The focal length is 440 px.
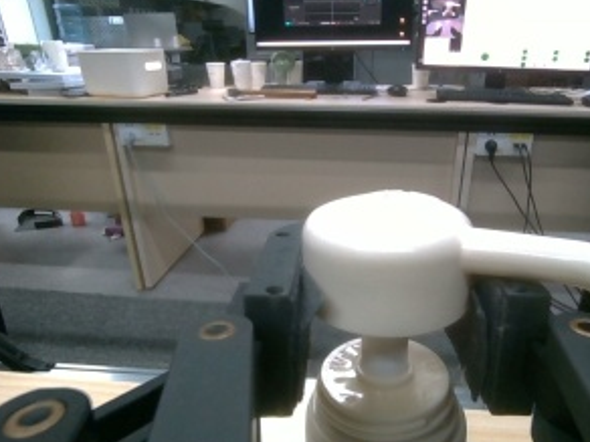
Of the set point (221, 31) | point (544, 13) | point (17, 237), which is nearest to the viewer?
point (544, 13)

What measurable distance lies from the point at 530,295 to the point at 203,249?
210.3 centimetres

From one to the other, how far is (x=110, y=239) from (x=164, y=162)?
0.87 m

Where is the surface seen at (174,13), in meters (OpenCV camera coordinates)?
(-1.244, -2.181, 4.762)

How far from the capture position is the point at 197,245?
2162 mm

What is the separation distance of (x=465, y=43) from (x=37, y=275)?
1972 mm

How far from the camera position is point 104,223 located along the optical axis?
2438 mm

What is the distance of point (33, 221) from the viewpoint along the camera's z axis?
2442 mm

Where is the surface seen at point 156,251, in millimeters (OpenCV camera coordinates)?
(-551, 123, 1825)

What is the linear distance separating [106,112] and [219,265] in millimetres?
1049

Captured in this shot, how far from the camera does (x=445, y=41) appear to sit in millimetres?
1557

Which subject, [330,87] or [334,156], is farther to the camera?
[330,87]

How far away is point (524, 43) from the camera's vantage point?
1476 mm

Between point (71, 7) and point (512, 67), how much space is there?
4.86m

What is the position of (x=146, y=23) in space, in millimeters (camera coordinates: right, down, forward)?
(-1556, -2097, 4838)

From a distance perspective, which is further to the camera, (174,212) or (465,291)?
(174,212)

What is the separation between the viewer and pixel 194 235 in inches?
84.15

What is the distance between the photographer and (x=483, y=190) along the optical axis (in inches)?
55.48

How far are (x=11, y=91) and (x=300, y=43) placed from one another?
40.96 inches

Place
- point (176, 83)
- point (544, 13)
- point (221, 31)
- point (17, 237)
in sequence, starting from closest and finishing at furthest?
point (544, 13)
point (176, 83)
point (17, 237)
point (221, 31)

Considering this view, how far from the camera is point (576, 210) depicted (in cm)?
136.2

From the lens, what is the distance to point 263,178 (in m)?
1.50

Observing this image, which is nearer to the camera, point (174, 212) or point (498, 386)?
point (498, 386)
